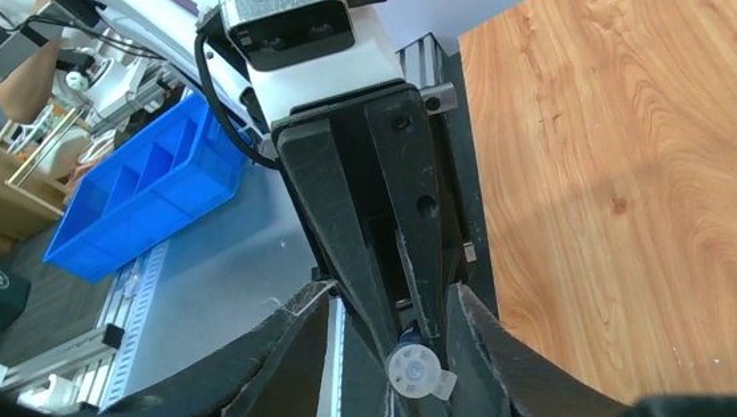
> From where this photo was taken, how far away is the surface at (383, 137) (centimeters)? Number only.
22
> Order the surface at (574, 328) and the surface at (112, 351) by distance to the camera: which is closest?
surface at (574, 328)
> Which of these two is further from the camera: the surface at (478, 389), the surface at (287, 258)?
surface at (287, 258)
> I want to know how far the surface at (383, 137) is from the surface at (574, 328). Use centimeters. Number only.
26
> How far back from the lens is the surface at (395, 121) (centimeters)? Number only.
22
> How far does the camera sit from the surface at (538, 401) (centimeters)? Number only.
7
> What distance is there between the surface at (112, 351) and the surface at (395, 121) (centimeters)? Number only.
70
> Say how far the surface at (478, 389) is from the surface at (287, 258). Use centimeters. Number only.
59
